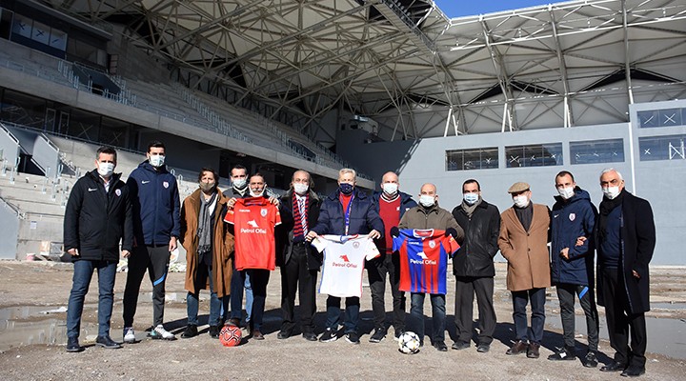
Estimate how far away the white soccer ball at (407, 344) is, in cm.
518.4
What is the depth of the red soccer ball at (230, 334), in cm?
517.6
